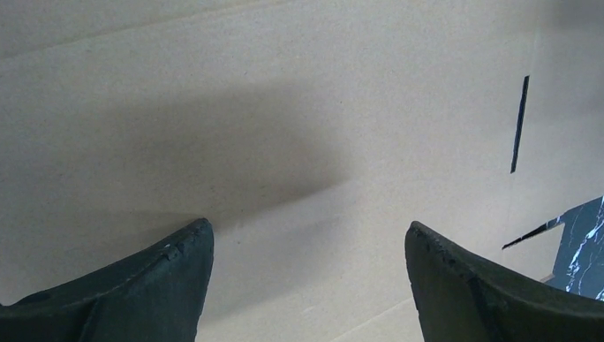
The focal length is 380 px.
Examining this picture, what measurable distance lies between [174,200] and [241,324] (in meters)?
0.075

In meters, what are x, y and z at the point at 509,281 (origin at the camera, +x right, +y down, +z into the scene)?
(0.047, 0.025, 0.084)

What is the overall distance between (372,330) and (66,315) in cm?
19.7

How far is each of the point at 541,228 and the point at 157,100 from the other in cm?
27.1

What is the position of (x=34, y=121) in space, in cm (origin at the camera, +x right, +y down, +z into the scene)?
(-7.8, -1.4, 11.3)

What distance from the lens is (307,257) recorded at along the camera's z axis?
0.591 feet

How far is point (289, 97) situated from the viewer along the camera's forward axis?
0.473 ft

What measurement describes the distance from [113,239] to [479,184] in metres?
0.187

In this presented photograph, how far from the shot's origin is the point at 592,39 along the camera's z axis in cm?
20.7

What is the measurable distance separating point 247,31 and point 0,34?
0.067 metres

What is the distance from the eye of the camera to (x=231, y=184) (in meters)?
0.148

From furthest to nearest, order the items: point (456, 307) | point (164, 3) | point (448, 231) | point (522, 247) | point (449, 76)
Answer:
point (522, 247) → point (448, 231) → point (449, 76) → point (164, 3) → point (456, 307)

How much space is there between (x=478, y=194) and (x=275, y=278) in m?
0.127

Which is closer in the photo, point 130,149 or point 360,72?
point 130,149

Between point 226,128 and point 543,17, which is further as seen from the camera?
point 543,17

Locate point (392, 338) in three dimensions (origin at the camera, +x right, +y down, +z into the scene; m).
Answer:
(0.058, 0.107, 0.240)

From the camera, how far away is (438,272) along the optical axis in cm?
10.9

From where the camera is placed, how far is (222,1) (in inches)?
4.79

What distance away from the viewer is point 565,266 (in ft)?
1.029

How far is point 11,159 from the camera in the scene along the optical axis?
114 mm

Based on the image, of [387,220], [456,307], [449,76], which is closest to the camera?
[456,307]

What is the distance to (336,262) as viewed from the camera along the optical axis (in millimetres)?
190
